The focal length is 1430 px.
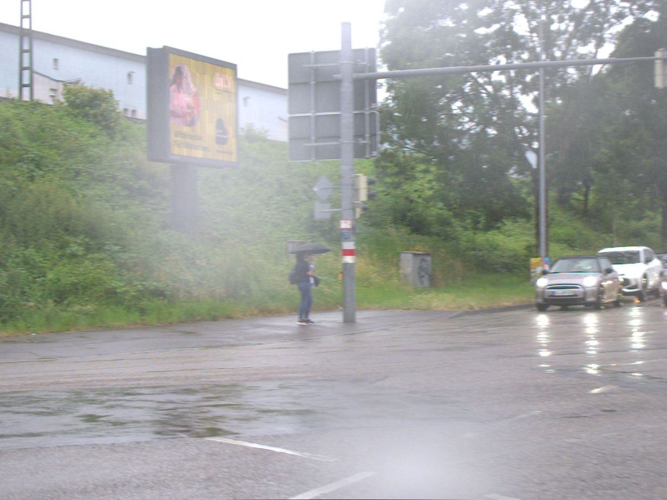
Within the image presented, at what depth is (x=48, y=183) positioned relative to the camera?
32.7 meters

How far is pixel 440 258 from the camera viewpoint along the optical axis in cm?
4488

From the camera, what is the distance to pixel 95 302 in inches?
1153

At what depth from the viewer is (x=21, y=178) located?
33.0m

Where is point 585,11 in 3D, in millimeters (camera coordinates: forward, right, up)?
(45526, 8047, 7562)

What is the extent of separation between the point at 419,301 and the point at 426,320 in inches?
166

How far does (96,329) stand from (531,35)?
22.3 meters

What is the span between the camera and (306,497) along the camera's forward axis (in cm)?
809

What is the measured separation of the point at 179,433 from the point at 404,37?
38028mm

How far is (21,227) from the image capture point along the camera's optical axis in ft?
98.9

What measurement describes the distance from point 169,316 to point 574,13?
2719 cm

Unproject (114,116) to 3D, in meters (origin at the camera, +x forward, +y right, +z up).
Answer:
(42.74, -6.56, 3.97)

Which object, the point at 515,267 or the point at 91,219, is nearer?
the point at 91,219

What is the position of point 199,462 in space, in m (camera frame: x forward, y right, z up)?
(9.35, -0.88, -1.38)

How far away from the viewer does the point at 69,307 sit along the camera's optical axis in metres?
28.3

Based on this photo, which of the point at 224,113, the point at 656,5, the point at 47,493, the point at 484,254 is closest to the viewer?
the point at 47,493

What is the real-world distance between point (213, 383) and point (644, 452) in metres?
7.04

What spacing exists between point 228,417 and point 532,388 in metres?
3.40

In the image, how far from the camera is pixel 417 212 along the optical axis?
178 ft

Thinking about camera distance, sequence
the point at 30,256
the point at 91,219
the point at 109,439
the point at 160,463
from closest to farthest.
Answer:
the point at 160,463 < the point at 109,439 < the point at 30,256 < the point at 91,219

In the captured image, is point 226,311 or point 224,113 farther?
point 224,113

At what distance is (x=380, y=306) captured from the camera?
116ft
